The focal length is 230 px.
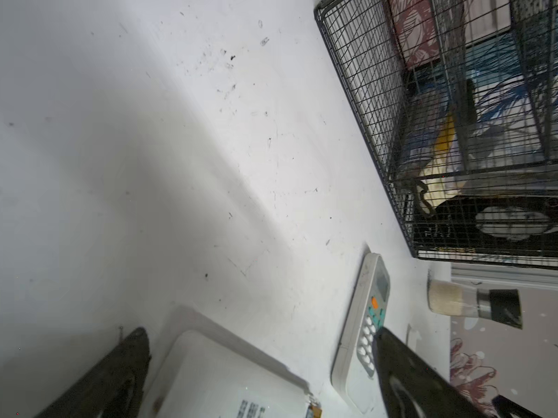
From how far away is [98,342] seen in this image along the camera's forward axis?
3.25 inches

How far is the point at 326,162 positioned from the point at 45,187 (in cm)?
19.6

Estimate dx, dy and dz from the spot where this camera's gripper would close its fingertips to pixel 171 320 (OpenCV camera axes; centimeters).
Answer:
(-4.0, -0.1, 0.9)

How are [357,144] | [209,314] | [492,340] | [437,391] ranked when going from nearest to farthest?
[437,391] < [209,314] < [357,144] < [492,340]

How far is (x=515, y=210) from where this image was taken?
1.267ft

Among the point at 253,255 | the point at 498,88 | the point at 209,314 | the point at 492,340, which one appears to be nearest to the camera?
the point at 209,314

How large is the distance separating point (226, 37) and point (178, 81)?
0.049 m

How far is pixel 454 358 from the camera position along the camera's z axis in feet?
2.369

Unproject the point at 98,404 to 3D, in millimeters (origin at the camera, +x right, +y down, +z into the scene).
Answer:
(-52, 53, 65)

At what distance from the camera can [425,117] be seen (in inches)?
15.57

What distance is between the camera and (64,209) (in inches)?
3.00

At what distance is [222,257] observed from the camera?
127 mm

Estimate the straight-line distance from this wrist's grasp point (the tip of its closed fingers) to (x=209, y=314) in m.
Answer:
0.036

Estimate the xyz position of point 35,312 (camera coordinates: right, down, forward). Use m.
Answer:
(-0.078, 0.031, 0.070)

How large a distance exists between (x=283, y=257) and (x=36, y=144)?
138 mm

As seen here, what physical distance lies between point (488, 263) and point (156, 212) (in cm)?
46.5

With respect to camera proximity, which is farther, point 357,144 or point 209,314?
point 357,144

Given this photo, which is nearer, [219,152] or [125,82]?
[125,82]

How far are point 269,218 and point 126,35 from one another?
0.378 feet

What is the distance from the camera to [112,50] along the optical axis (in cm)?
8.9

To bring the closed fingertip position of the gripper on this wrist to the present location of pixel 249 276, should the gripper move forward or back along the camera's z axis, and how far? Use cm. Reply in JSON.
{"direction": "forward", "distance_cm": 4.7}

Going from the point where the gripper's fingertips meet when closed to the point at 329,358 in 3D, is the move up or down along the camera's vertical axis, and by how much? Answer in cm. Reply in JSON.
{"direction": "down", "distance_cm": 6.9}

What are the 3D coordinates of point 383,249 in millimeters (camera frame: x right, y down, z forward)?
(138, 50, 328)

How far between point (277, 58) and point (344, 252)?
171 millimetres

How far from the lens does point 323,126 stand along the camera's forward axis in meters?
0.222

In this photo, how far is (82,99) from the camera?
81 millimetres

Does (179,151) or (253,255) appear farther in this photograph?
(253,255)
